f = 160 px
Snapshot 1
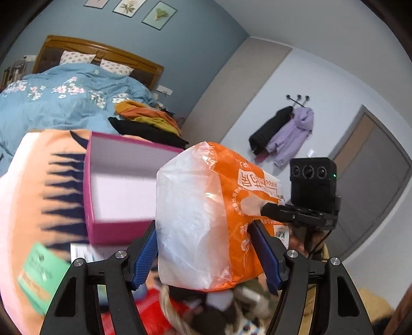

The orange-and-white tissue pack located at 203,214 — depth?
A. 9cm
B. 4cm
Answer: A
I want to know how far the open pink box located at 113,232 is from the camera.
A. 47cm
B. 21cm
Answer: B
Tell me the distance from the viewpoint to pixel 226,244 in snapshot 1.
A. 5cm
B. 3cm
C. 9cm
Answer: C
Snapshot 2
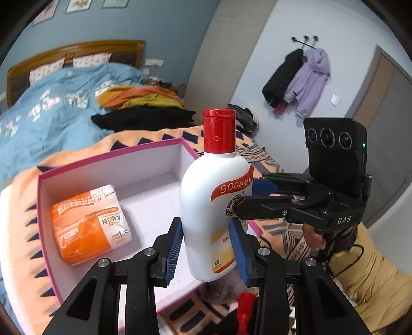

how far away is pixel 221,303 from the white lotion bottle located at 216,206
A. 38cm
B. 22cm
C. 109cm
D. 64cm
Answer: B
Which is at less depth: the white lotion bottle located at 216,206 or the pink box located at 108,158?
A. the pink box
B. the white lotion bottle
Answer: B
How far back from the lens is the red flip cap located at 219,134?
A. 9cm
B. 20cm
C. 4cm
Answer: A
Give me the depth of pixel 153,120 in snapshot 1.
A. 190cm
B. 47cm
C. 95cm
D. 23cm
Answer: C
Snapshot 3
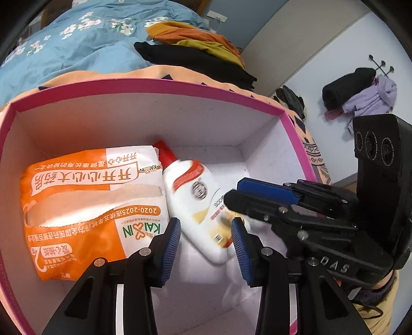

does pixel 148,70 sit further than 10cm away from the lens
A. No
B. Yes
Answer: B
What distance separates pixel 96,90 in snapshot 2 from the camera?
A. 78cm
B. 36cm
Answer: A
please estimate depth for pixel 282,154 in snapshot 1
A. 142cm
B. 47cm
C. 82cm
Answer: A
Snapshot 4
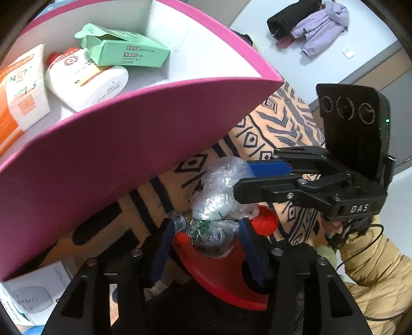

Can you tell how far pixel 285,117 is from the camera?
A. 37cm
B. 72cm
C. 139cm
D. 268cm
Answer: A
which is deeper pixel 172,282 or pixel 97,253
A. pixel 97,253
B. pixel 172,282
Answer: B
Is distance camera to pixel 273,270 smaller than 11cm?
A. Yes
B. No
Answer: A
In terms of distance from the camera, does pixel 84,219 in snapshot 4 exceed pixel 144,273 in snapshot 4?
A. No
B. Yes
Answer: B
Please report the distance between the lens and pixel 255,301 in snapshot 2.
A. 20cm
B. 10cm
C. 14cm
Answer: A
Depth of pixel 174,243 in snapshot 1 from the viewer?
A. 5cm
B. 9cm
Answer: B
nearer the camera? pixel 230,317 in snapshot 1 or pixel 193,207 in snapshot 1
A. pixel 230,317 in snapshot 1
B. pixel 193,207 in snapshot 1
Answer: B
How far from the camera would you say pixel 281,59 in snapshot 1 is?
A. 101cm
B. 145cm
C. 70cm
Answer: B
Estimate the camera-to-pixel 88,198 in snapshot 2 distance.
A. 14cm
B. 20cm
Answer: B
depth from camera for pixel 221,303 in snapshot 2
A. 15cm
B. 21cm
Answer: B
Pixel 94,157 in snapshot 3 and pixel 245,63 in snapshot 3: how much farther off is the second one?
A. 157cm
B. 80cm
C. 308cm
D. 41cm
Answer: A
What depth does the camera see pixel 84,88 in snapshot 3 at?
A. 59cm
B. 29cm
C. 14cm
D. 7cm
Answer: D
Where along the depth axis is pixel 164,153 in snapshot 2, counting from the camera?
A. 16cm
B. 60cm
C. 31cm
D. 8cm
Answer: C
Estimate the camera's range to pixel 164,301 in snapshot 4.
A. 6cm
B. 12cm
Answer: B
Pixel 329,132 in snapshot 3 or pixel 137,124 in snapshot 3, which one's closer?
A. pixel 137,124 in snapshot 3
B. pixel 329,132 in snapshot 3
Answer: A
